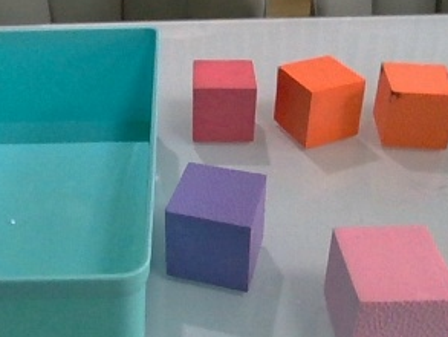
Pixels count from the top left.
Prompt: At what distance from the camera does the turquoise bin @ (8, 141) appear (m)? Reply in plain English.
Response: The turquoise bin @ (8, 141) is at a depth of 0.597 metres.

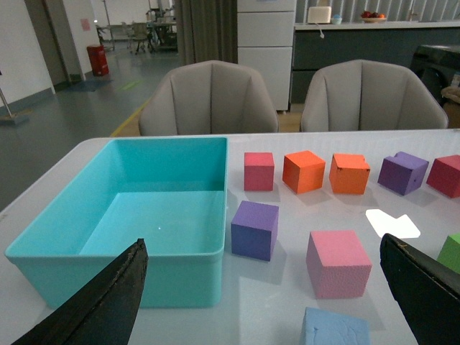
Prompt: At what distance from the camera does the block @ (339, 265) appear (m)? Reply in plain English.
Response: The block @ (339, 265) is at a depth of 0.335 metres.

